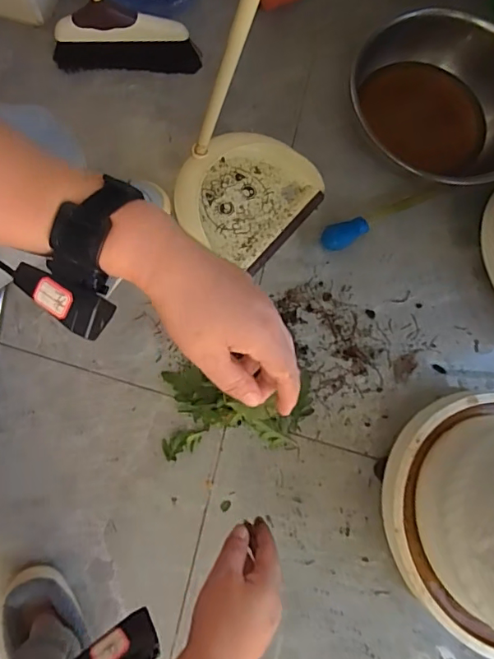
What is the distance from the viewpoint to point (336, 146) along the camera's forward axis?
92.2 cm

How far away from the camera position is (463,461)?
769 mm

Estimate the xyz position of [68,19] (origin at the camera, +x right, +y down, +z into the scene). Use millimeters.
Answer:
(-316, -556, 737)

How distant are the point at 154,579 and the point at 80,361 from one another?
34.4cm

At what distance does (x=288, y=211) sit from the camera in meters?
0.886

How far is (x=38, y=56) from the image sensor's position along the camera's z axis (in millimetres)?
837

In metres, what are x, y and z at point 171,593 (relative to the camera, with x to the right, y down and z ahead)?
(-0.128, 0.373, 0.833)

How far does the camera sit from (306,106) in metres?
0.933

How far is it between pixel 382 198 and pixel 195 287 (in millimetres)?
690

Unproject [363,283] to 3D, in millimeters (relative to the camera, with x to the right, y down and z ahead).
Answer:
(191, -99, 906)

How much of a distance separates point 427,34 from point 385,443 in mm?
685

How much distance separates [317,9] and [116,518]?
997 mm

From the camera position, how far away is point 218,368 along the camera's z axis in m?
0.330

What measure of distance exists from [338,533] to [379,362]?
0.271m

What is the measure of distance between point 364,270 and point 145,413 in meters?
0.450

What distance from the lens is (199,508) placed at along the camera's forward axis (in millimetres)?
856

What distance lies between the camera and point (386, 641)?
883 millimetres

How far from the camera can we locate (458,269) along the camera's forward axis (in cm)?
92.2
